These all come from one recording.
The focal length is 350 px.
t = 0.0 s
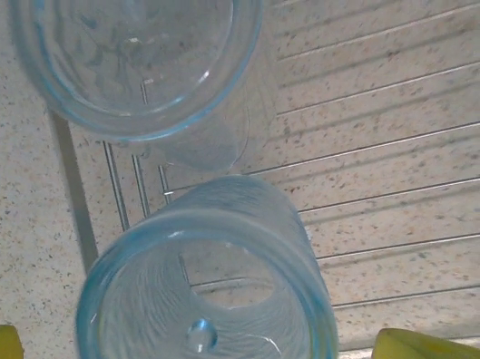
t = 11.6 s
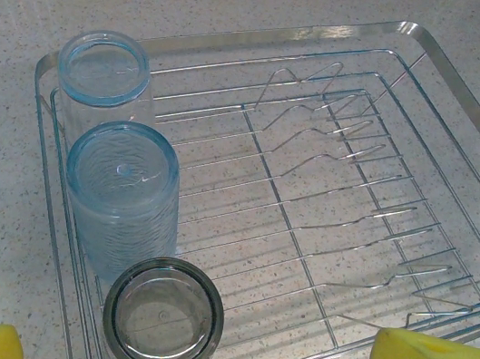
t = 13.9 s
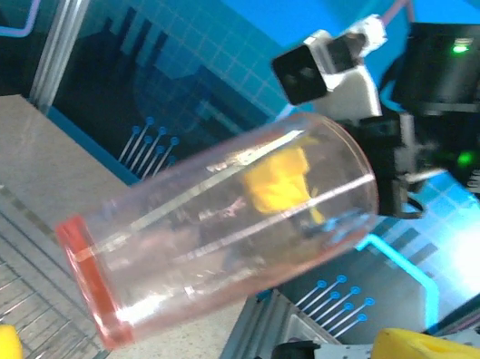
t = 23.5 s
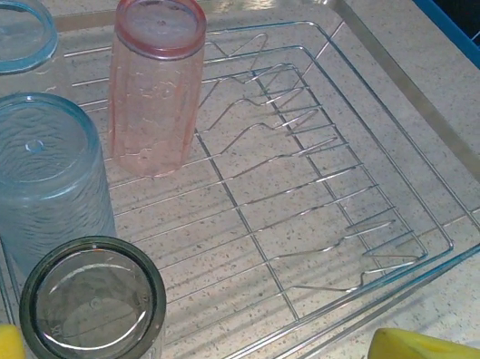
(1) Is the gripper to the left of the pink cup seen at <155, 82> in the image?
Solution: no
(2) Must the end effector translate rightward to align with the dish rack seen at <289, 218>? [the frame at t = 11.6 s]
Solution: yes
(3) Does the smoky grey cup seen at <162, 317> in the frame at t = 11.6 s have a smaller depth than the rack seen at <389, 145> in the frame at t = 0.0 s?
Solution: yes
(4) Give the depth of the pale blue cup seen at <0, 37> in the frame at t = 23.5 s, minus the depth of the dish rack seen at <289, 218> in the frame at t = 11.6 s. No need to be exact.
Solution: -19 centimeters
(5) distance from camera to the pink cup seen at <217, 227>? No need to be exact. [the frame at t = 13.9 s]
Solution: approximately 15 centimeters
